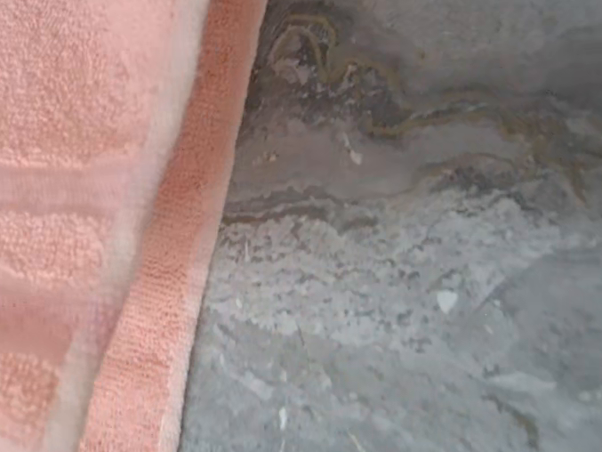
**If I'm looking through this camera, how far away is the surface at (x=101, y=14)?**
16.9 cm

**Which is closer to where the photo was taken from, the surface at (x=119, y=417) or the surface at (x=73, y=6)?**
the surface at (x=73, y=6)

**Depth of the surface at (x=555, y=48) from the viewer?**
20.2 cm

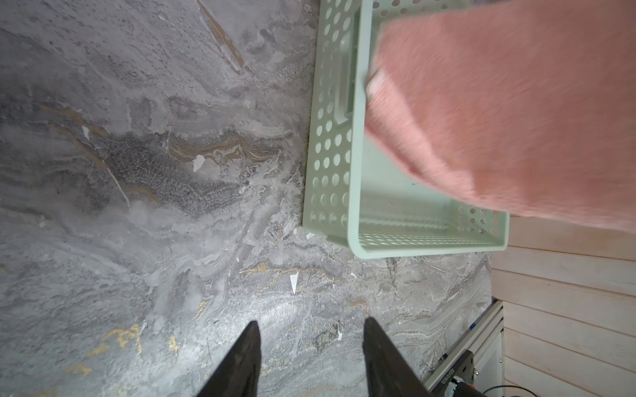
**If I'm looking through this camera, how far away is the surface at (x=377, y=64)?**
16.1 cm

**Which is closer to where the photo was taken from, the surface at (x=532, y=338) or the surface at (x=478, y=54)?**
the surface at (x=478, y=54)

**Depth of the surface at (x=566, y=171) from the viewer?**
14.7 cm

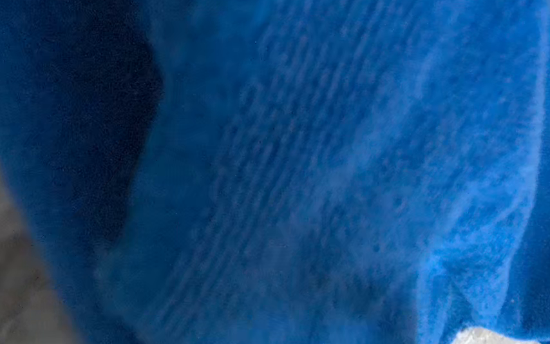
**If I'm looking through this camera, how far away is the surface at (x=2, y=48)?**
6.0 cm

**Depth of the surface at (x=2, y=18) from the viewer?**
5.9 cm

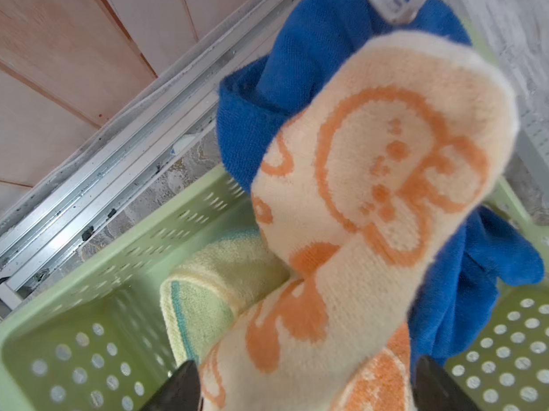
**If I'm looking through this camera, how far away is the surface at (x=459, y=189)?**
7.7 cm

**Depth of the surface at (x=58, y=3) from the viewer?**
17.4 cm

